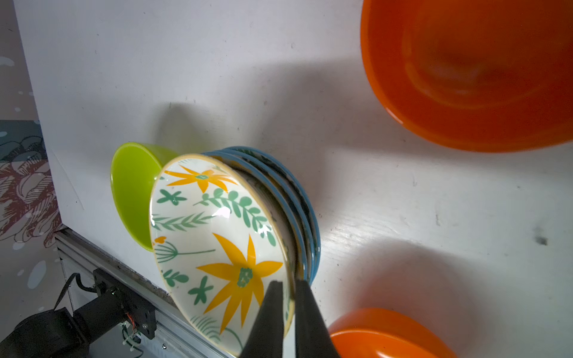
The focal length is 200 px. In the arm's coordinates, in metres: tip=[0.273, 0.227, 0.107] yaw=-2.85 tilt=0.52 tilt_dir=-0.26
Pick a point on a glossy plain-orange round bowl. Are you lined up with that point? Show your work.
Glossy plain-orange round bowl: pixel (468, 65)
Where the gripper would land: (304, 265)
Offset right in the image ≈ 0.077 m
Offset up in the image ≈ 0.105 m
Image right, in the arm's axes = (cos(yaw), sin(yaw)) = (cos(-2.85), sin(-2.85)) = (-0.958, -0.287)
Image up, in the arm's axes = (-sin(yaw), cos(yaw)) = (0.287, -0.958)
Move = offset right × image right + offset up × image up = 0.077 × (-0.958, -0.287) + 0.105 × (0.287, -0.958) = (-0.044, -0.123) m
Goal = tip + move = (0.273, 0.227) + (-0.044, -0.123) = (0.229, 0.104) m
Distance to move = √((-0.044)² + (-0.123)²) = 0.131 m
Lined up (within 0.02 m)? 0.131 ≥ 0.02, so no
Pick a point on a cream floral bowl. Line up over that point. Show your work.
Cream floral bowl: pixel (219, 251)
Where the gripper would land: (304, 265)
Offset right in the image ≈ -0.081 m
Offset up in the image ≈ -0.022 m (measured in the arm's xy plane; from this camera angle, the point appears above the landing spot)
Image right, in the arm's axes = (cos(yaw), sin(yaw)) = (cos(-2.85), sin(-2.85)) = (-0.958, -0.287)
Image up, in the arm's axes = (-sin(yaw), cos(yaw)) = (0.287, -0.958)
Move = offset right × image right + offset up × image up = -0.081 × (-0.958, -0.287) + (-0.022) × (0.287, -0.958) = (0.071, 0.044) m
Goal = tip + move = (0.273, 0.227) + (0.071, 0.044) = (0.344, 0.271) m
Distance to move = √(0.071² + 0.044²) = 0.084 m
Lined up before moving (within 0.02 m)? 0.084 ≥ 0.02, so no
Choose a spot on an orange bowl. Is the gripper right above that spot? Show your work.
Orange bowl: pixel (371, 332)
Where the gripper would land: (304, 265)
Offset right in the image ≈ 0.037 m
Offset up in the image ≈ -0.046 m
Image right, in the arm's axes = (cos(yaw), sin(yaw)) = (cos(-2.85), sin(-2.85)) = (-0.958, -0.287)
Image up, in the arm's axes = (-sin(yaw), cos(yaw)) = (0.287, -0.958)
Move = offset right × image right + offset up × image up = 0.037 × (-0.958, -0.287) + (-0.046) × (0.287, -0.958) = (-0.049, 0.033) m
Goal = tip + move = (0.273, 0.227) + (-0.049, 0.033) = (0.224, 0.260) m
Distance to move = √((-0.049)² + 0.033²) = 0.059 m
Lined up (within 0.02 m)? 0.059 ≥ 0.02, so no
